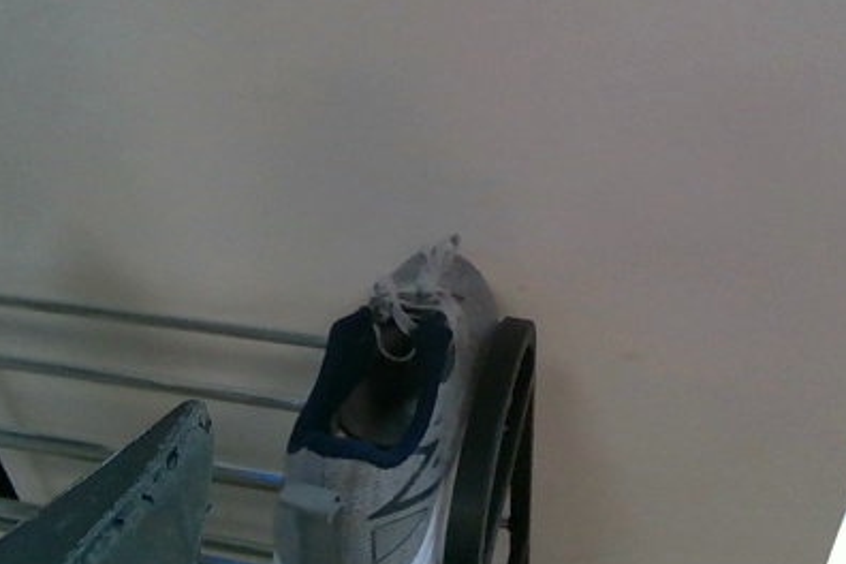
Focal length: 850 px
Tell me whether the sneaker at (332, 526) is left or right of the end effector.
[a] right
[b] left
[b] left
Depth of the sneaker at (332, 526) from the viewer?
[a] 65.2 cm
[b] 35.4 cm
[b] 35.4 cm
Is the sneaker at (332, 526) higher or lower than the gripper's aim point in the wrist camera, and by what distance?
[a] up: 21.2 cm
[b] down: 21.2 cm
[b] down: 21.2 cm
